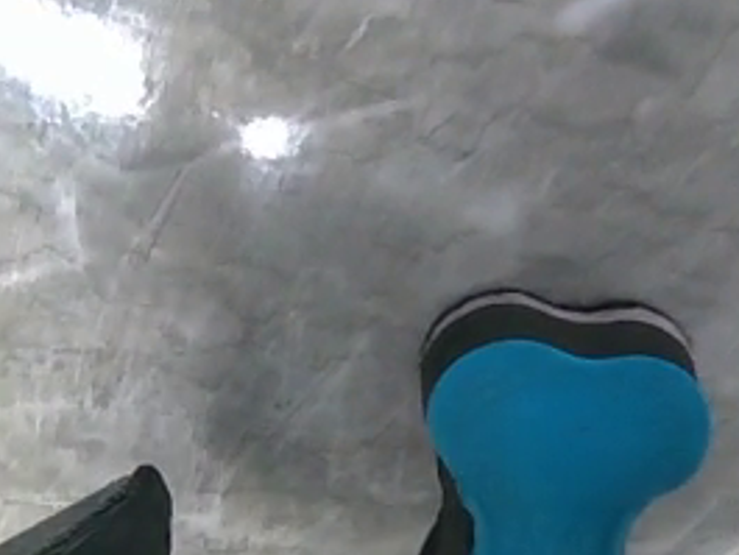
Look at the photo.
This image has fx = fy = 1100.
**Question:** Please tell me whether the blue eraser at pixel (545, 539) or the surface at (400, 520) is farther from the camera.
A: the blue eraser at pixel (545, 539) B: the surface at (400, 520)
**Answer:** B

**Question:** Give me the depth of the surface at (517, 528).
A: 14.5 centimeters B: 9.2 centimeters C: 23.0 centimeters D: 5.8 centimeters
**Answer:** A

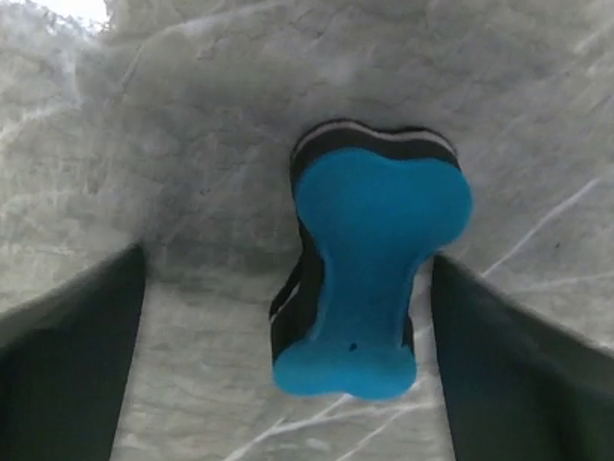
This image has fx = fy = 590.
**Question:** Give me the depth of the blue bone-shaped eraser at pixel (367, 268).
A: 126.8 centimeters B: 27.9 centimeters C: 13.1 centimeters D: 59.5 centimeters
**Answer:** C

